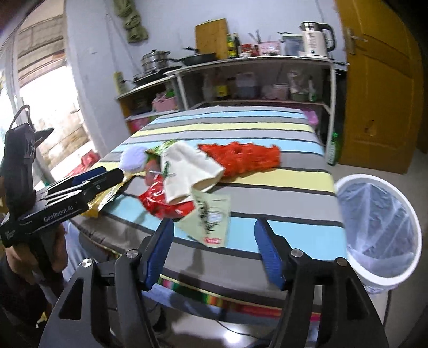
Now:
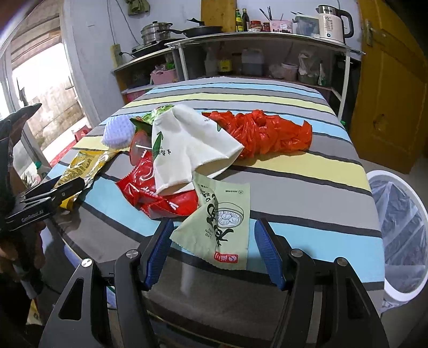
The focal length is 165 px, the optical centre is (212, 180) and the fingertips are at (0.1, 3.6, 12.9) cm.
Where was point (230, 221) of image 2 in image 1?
[216, 219]
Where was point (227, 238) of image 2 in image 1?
[214, 229]
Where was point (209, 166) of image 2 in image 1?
[202, 183]
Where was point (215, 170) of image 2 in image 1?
[206, 186]
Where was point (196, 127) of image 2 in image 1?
[192, 157]
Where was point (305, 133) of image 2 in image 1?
[273, 153]
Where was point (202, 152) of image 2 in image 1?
[196, 174]
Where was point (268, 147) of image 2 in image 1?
[244, 168]
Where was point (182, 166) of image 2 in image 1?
[183, 184]
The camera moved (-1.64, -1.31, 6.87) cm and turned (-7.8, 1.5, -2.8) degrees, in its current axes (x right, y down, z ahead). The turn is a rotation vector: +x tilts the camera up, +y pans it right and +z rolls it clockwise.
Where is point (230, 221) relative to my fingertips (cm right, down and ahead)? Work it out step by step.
Match in image 1: (216, 219)
Lens distortion: small
Without the rotation = (216, 219) rotated by (7.8, -1.5, 2.8) degrees = (210, 196)
Shift in y = 196 - 221 = -25 px
Pixels from centre = 196 - 180 = 16 px
Depth = (focal length * move down - pixels from centre * move ahead) / shift = (165 * (-1.31) - 16 * 6.87) / (-25) = (-216.15 - 109.92) / (-25) = -326.07 / (-25) = 13.0 cm
Right of the camera = (x - centre x) * depth / focal length = (230 - 212) * 13.0 / 165 = 1.4 cm
Down from the camera = (y - centre y) * depth / focal length = (221 - 180) * 13.0 / 165 = 3.2 cm
From the fingertips = (right, down, depth) - fingertips = (1.4, 3.2, 13.0) - (0.1, 3.6, 12.9) = (1.3, -0.4, 0.1) cm
Between the fingers? yes
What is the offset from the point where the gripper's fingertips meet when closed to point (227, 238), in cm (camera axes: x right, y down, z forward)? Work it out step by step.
Match in image 1: (214, 229)
Lens distortion: small
Without the rotation = (214, 229) rotated by (7.8, -1.5, 2.8) degrees = (208, 205)
Shift in y = 205 - 238 = -33 px
Pixels from centre = 205 - 180 = 25 px
Depth = (focal length * move down - pixels from centre * move ahead) / shift = (165 * (-1.31) - 25 * 6.87) / (-33) = (-216.15 - 171.75) / (-33) = -387.9 / (-33) = 11.8 cm
Right of the camera ≈ 1.1 cm
Down from the camera ≈ 4.4 cm
From the fingertips = (right, down, depth) - fingertips = (1.1, 4.4, 11.8) - (0.1, 3.6, 12.9) = (1.0, 0.8, -1.1) cm
Between the fingers? yes
